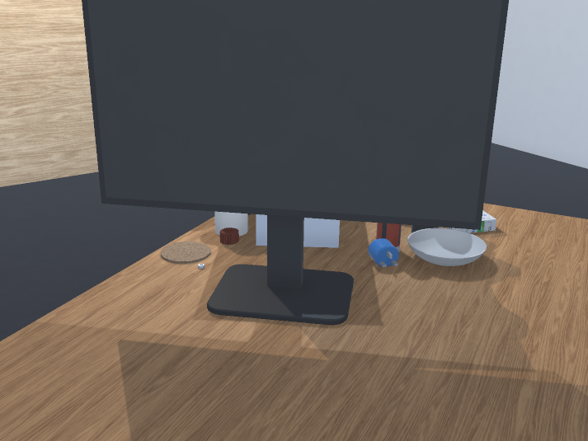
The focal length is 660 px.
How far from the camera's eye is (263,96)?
96.1 centimetres

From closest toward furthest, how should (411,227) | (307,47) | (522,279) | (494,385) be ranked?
(494,385) → (307,47) → (522,279) → (411,227)

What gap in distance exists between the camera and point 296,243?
104.7 centimetres

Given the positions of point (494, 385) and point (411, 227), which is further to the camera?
point (411, 227)

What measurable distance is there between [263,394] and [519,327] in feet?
1.357

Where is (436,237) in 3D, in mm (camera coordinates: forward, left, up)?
(1267, -274, -33)

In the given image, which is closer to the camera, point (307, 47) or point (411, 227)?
point (307, 47)

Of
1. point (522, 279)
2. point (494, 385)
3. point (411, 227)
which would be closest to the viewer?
point (494, 385)

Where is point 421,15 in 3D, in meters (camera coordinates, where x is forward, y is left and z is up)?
(0.888, -0.171, 0.276)

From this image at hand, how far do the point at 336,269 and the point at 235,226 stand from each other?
240mm

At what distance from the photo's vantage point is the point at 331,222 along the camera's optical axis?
1242 mm

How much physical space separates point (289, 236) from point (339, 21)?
33.6 cm

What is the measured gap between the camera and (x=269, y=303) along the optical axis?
3.373ft

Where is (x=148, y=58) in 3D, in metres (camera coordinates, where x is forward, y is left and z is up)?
(0.969, 0.213, 0.237)

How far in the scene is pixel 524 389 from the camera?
843 millimetres

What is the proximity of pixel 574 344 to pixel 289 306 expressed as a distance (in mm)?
419

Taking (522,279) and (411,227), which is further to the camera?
(411,227)

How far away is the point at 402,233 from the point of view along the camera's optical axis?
133.1 centimetres

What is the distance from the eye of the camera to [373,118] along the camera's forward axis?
94.7cm

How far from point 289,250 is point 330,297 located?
98 mm

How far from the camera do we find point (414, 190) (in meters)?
0.975

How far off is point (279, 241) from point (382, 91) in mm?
285

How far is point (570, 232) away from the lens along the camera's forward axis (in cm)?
135.1
